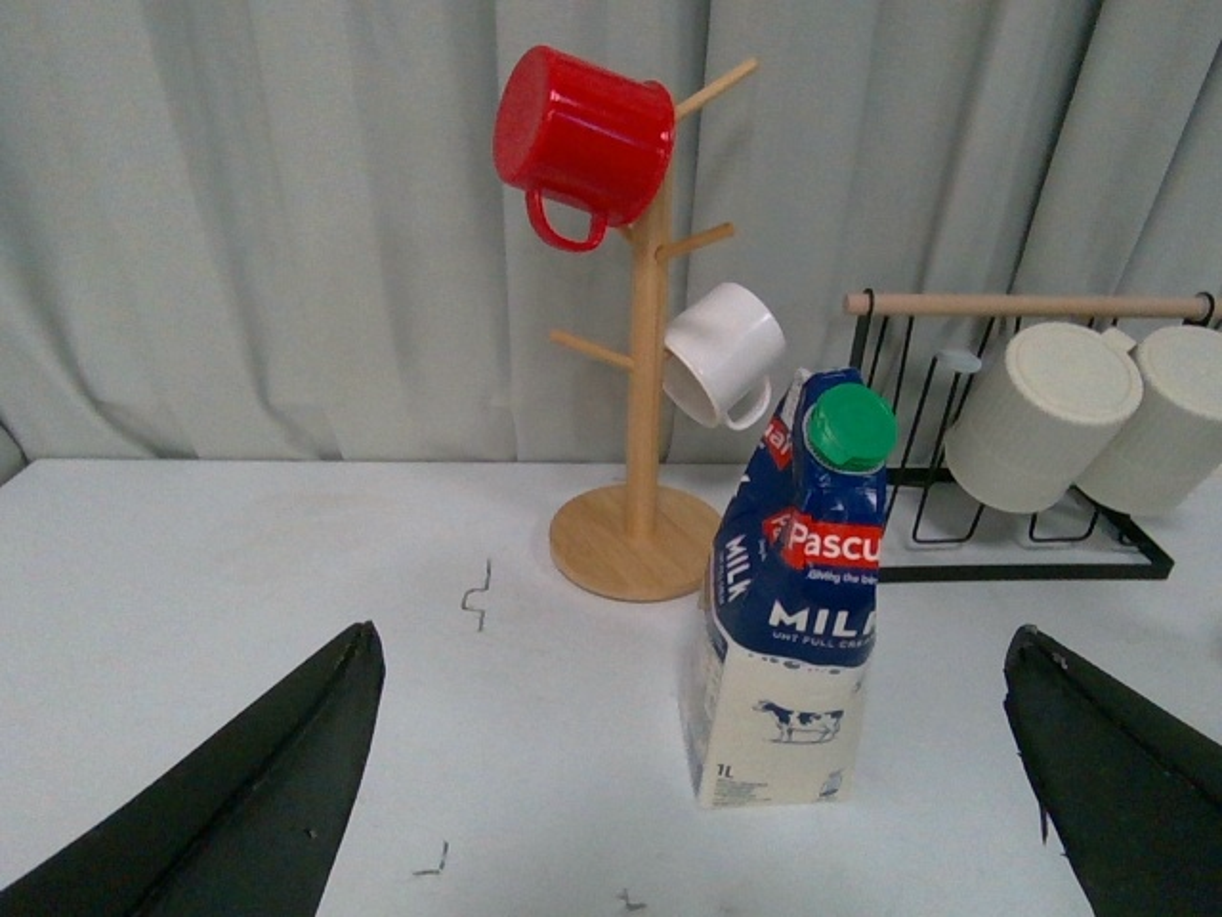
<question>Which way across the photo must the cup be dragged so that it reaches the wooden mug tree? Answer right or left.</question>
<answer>Left</answer>
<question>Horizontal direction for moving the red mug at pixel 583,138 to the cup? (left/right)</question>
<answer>Right</answer>
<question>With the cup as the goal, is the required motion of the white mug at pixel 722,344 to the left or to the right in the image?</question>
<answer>Right</answer>
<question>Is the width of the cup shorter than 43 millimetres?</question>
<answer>No</answer>
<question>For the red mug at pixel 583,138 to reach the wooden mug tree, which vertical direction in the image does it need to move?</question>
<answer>Down</answer>
